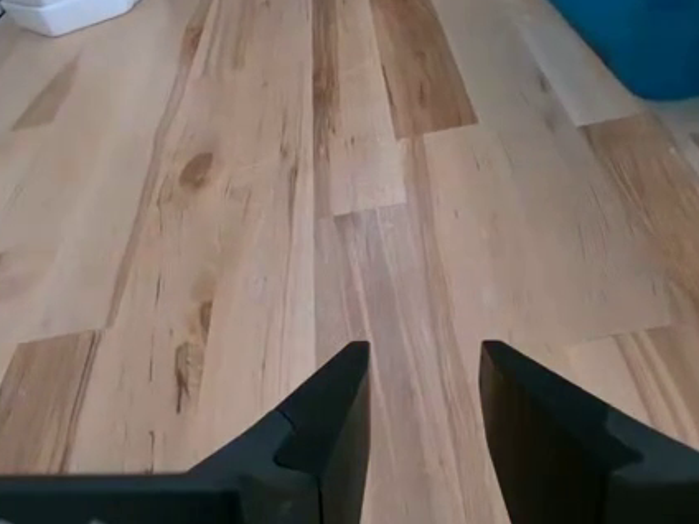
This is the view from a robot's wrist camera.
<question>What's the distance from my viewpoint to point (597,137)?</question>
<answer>Point (597,137) lies at roughly 25.0 cm from the camera.</answer>
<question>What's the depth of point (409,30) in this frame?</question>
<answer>From where the picture was taken, point (409,30) is about 36.2 cm away.</answer>
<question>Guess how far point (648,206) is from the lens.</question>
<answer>The camera is separated from point (648,206) by 21.5 cm.</answer>
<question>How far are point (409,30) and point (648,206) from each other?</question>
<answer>In the real scene, point (409,30) and point (648,206) are separated by 21.5 cm, point to point.</answer>
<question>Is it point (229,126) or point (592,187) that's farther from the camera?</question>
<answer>Between point (229,126) and point (592,187), the more distant from the lens is point (229,126).</answer>
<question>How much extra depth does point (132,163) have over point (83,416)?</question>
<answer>The extra depth of point (132,163) over point (83,416) is 11.2 cm.</answer>
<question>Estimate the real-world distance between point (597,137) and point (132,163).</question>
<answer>The real-world distance between point (597,137) and point (132,163) is approximately 25.3 cm.</answer>
